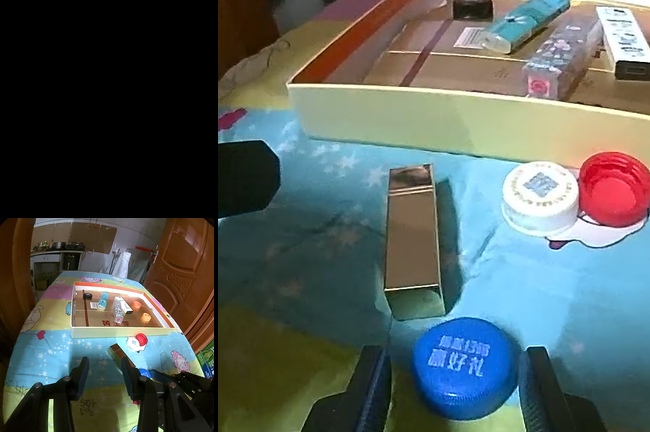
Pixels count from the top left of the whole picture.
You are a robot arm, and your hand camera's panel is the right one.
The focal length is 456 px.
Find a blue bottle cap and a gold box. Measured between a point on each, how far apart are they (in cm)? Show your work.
Blue bottle cap: pixel (463, 369), depth ≈ 11.9 cm
Gold box: pixel (414, 242), depth ≈ 15.3 cm
Difference in the image plane ≈ 3.8 cm
Depth difference = 15.3 - 11.9 = 3.4 cm
Straight-line distance = √(difference in the image plane² + depth difference²) = √(3.8² + 3.4²) = 5.1 cm
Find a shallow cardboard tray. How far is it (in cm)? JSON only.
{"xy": [460, 118], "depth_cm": 18.8}
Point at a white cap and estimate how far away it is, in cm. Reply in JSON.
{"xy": [538, 196], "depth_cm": 16.7}
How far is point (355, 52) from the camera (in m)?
0.252
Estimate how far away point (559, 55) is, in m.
0.217
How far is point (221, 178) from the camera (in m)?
0.101
